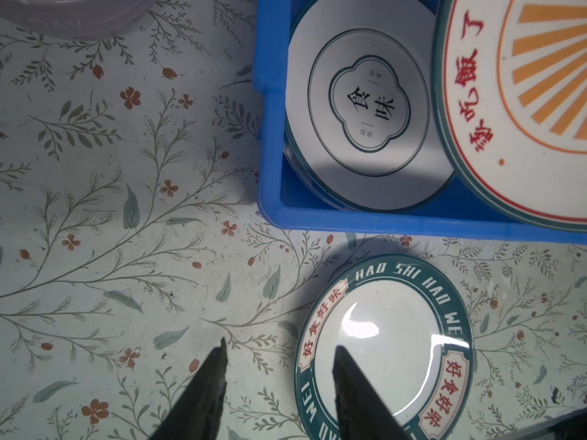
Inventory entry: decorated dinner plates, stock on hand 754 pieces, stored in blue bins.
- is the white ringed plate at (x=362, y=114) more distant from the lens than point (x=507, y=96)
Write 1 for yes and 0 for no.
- 1
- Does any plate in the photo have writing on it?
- Yes, it does.
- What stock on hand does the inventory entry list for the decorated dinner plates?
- The entry lists 754 pieces on hand.
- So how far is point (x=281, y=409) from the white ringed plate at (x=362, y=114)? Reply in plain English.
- Straight-line distance, point (x=281, y=409) to the white ringed plate at (x=362, y=114): 27.8 centimetres.
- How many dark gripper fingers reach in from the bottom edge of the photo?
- Two dark gripper fingers are visible.
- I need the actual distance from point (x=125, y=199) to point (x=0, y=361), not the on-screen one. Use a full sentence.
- A string stretched from point (x=125, y=199) to point (x=0, y=361) would measure 14.9 centimetres.
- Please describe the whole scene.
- A blue plastic bin holding round plates sits on a pale surface printed with flowers and leaves. A white plate with a dark green rim lies in front of the bin, and another with an orange sunburst design is at the top right. Dark gripper fingers reach in from the bottom edge.
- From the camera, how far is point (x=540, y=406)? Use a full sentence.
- Point (x=540, y=406) sits 33.6 centimetres from the camera.
